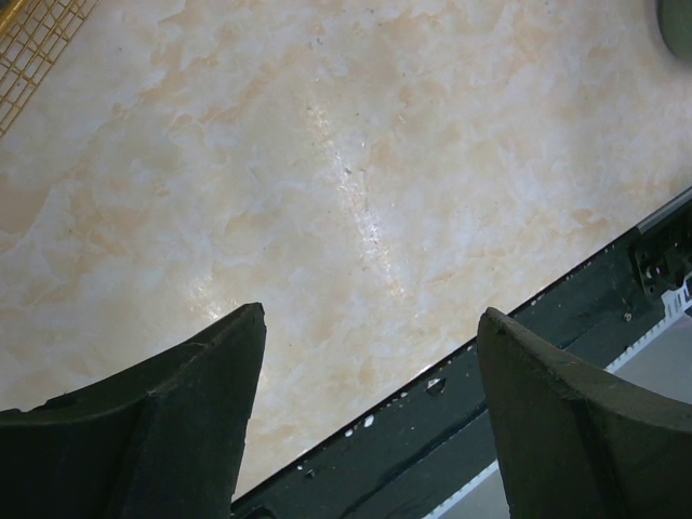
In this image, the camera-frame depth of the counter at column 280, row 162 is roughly 12.5 inches.
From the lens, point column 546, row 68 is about 15.4 inches away.
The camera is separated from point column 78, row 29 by 10.5 inches.
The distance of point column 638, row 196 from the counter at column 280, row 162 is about 14.5 inches.
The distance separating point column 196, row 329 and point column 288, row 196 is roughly 4.3 inches.
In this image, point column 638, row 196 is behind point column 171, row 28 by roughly 6.9 inches.
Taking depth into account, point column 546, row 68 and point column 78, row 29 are 13.7 inches apart.
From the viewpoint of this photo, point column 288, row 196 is 12.7 inches away.
